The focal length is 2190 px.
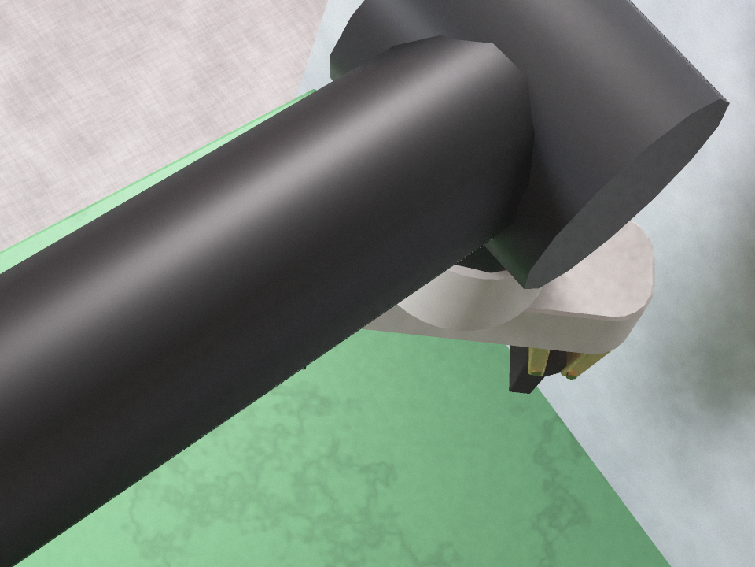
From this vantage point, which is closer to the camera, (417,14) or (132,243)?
(132,243)

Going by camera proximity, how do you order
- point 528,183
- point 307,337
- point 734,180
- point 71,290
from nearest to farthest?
point 71,290, point 307,337, point 528,183, point 734,180

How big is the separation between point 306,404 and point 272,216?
50.1 cm

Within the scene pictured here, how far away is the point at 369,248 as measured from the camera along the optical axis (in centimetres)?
63.5

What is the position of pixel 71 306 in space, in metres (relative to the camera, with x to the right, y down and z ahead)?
(-0.081, 0.006, 0.580)

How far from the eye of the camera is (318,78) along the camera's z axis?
3.886 feet

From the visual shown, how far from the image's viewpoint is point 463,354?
114.2 cm

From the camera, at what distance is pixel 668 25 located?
893mm

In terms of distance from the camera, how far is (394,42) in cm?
69.5

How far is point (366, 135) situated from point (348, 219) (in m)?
0.030

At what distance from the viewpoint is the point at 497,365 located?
1144 mm

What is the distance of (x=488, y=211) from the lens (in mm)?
671

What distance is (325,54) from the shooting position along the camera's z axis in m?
1.164

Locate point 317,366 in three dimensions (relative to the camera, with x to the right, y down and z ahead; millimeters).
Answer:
(-31, 43, 1122)

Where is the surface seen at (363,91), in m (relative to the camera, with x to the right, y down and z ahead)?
(-0.004, -0.058, 0.662)

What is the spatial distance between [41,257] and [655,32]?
22.0 cm

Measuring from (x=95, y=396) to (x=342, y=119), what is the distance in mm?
127

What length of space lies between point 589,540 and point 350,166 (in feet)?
1.689

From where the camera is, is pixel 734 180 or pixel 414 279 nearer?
pixel 414 279

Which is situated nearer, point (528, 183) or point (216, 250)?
point (216, 250)

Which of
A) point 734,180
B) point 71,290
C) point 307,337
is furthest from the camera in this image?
point 734,180

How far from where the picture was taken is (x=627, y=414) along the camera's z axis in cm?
107.7

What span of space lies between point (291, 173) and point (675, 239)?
0.371 meters
